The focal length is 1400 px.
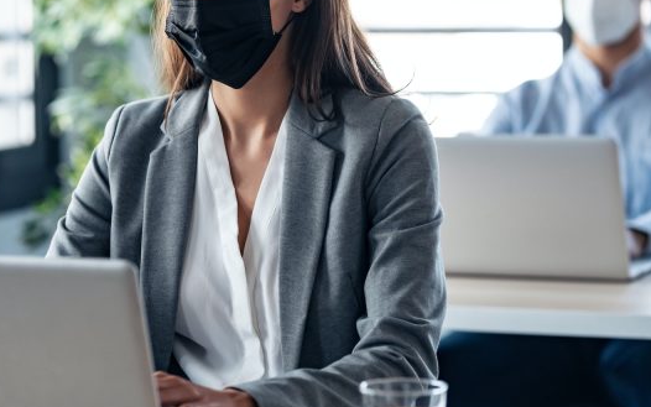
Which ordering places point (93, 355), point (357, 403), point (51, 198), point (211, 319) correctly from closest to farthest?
point (93, 355) < point (357, 403) < point (211, 319) < point (51, 198)

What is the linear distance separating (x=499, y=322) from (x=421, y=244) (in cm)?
60

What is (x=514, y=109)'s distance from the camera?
10.2 feet

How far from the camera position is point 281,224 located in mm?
1693

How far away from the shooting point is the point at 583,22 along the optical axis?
3.13 metres

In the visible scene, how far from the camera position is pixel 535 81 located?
10.3 feet

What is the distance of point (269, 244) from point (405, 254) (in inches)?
8.0

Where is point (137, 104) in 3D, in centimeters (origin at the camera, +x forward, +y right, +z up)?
(188, -25, 13)

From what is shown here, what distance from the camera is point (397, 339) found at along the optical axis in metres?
1.54

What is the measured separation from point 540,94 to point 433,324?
1.65 m

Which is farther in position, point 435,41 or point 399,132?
point 435,41

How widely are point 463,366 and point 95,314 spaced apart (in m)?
1.56

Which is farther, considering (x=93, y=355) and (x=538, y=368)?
(x=538, y=368)

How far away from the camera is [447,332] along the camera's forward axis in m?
2.71

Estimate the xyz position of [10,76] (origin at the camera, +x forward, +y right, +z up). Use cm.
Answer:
(437, -99, 40)

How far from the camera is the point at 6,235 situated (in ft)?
14.1

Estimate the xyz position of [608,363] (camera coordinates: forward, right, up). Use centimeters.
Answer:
(255, 51, -29)

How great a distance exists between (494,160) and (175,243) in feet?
2.63

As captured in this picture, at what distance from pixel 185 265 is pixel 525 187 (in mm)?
809

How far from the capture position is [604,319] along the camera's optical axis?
2095 millimetres

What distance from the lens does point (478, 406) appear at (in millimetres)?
2625

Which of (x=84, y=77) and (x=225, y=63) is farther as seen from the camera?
(x=84, y=77)

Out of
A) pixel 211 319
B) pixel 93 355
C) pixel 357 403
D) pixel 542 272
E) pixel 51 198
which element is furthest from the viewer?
pixel 51 198
